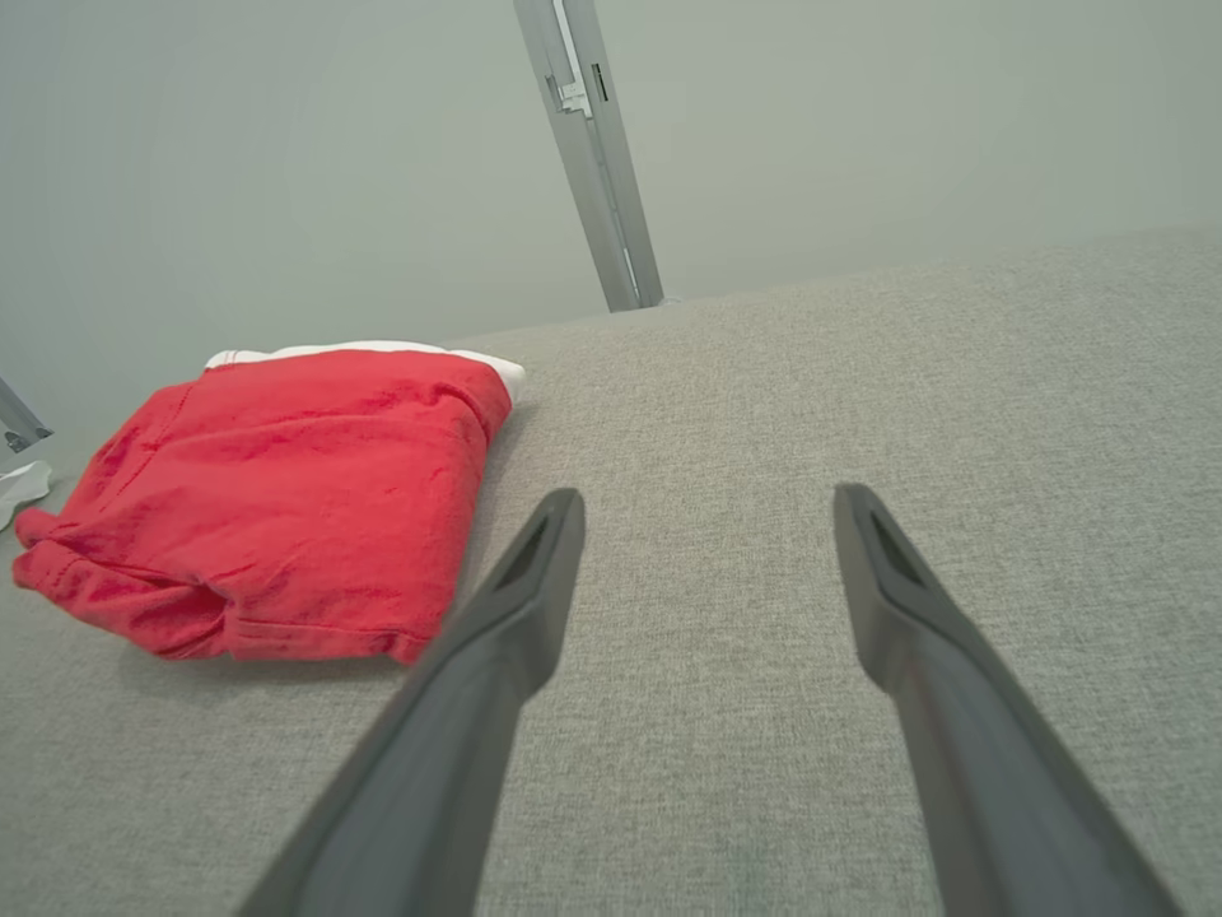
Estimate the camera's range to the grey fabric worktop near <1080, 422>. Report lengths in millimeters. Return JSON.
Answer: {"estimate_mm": 253}
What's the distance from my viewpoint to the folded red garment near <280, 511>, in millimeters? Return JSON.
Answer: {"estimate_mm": 226}
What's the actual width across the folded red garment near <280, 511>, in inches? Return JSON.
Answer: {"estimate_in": 6.6}
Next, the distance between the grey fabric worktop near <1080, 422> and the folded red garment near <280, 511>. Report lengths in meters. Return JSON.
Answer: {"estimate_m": 0.309}
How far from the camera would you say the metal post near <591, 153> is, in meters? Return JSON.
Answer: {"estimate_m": 0.691}
